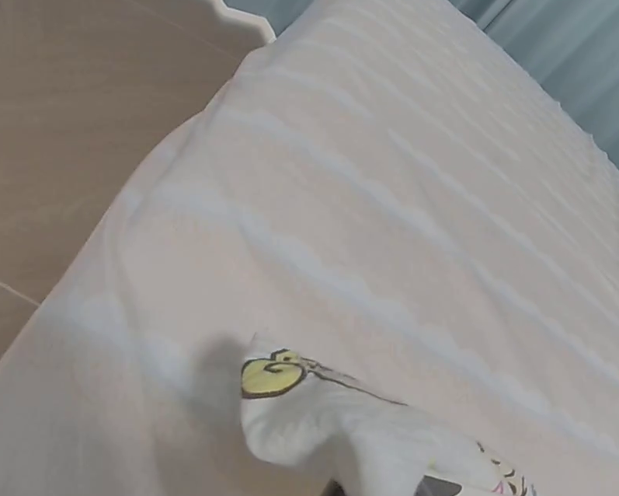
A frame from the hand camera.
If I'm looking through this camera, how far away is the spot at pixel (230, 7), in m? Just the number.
1.156

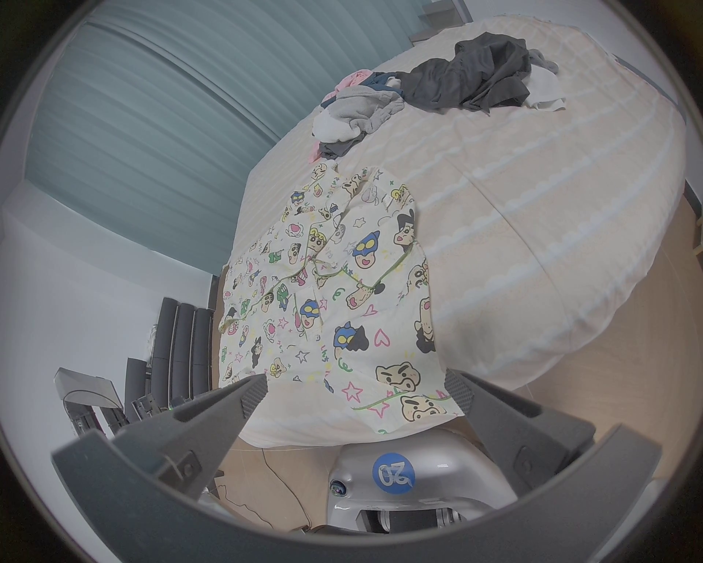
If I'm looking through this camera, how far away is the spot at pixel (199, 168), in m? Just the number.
1.107

